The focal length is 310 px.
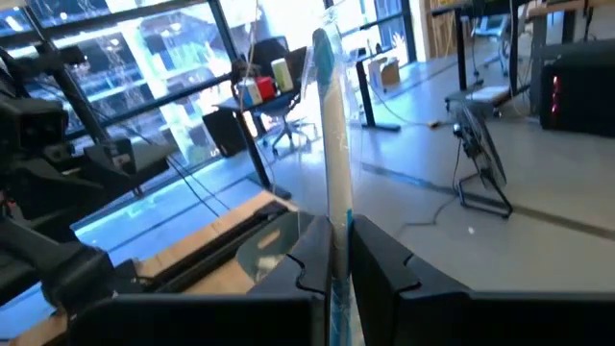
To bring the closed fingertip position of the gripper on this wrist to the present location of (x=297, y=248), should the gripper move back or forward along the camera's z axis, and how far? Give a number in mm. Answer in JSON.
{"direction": "back", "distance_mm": 32}

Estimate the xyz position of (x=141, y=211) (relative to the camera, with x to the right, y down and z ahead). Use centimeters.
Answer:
(-168.6, 38.4, 302.6)

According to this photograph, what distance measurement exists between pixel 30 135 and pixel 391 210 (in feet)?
6.294

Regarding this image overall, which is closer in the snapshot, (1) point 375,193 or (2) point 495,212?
(2) point 495,212

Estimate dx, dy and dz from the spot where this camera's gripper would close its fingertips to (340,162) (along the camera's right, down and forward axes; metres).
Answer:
(-0.002, -0.022, -0.012)

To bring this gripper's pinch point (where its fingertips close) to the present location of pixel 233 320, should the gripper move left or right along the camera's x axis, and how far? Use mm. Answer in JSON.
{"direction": "left", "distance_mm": 20}

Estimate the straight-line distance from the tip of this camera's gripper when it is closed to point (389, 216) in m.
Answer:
1.956

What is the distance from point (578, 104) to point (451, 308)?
286.6 cm

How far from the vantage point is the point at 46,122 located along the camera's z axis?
13.40 inches

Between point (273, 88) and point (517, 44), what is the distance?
2148mm

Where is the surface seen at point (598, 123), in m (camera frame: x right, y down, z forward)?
(1.958, -0.339, 2.116)

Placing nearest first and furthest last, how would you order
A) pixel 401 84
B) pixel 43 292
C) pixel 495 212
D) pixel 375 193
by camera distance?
pixel 43 292 → pixel 495 212 → pixel 375 193 → pixel 401 84

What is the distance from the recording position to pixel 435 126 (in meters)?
2.978

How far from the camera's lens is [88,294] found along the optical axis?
0.484 m

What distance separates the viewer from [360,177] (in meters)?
2.527

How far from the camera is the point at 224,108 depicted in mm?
2433

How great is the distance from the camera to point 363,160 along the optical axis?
279.0 cm

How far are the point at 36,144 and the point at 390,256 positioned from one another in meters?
0.422

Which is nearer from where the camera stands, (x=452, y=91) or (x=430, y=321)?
(x=430, y=321)

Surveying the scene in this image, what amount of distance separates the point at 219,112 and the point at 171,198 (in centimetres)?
105.2

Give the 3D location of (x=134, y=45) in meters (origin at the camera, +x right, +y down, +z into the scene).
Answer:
(-1.815, -1.283, 3.106)

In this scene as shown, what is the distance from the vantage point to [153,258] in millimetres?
699

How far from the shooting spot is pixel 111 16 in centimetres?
294.0

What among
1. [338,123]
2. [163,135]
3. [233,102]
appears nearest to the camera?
[338,123]

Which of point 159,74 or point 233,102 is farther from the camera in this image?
point 159,74

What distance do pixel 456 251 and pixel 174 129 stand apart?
3.121 metres

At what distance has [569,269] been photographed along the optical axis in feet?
4.374
